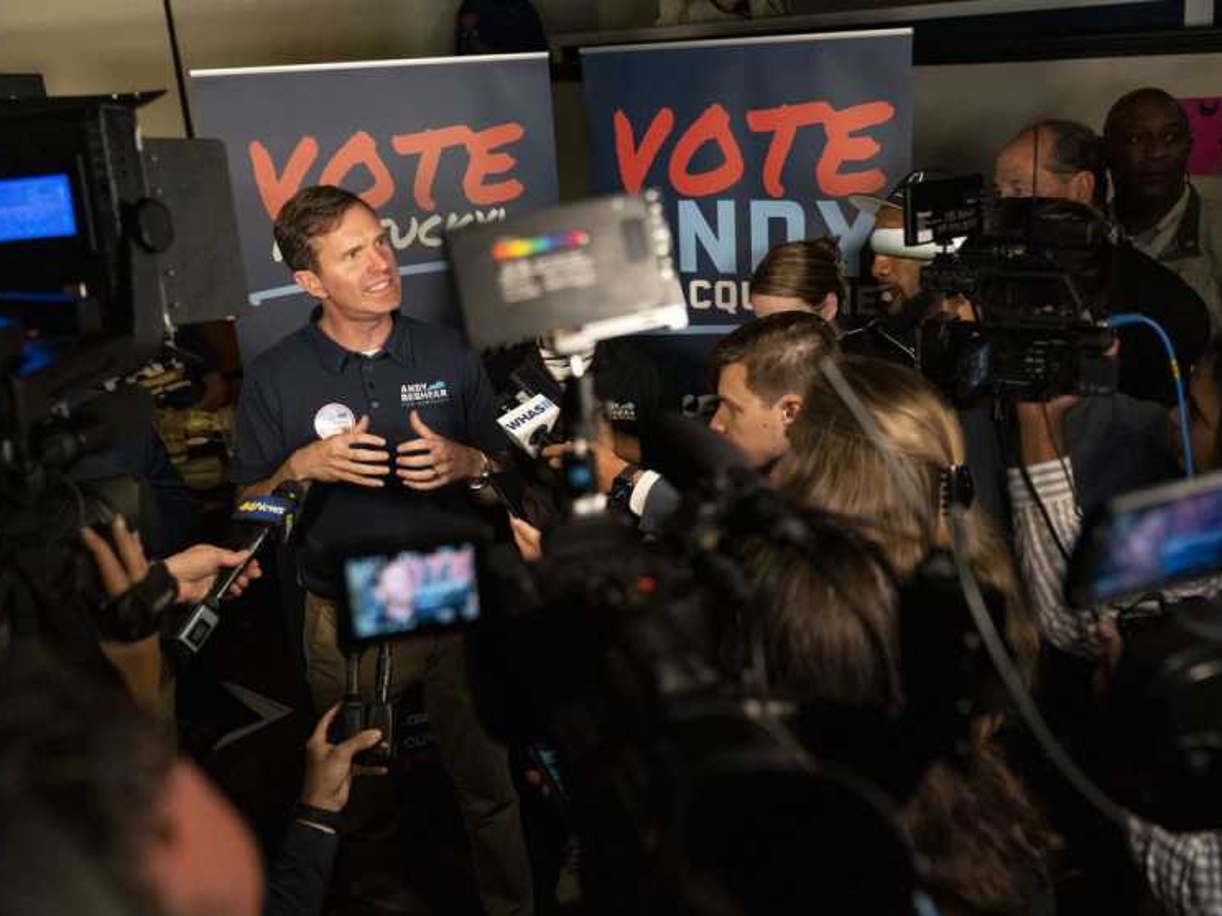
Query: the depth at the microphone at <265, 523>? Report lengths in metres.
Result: Roughly 2.46 m.
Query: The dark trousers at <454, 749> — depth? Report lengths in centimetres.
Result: Looks like 295 cm.
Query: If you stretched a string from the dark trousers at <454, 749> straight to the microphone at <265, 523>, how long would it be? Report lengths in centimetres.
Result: Roughly 68 cm.
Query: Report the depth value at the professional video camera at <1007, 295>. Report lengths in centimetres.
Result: 247 cm.
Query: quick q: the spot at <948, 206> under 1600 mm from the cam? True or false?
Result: false
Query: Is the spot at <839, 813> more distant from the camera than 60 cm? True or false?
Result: true
